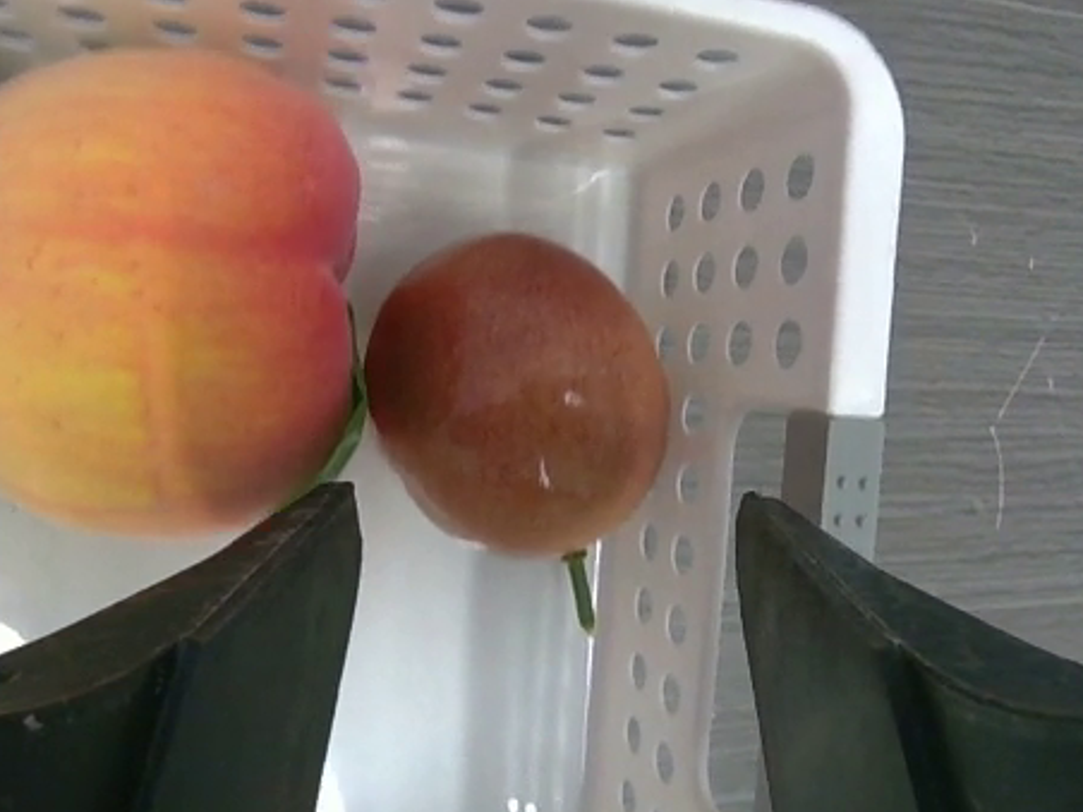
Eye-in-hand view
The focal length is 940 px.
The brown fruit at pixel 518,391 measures 5.2 cm across.
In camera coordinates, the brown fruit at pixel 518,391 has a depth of 16.3 cm.
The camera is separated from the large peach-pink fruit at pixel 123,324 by 12.3 cm.
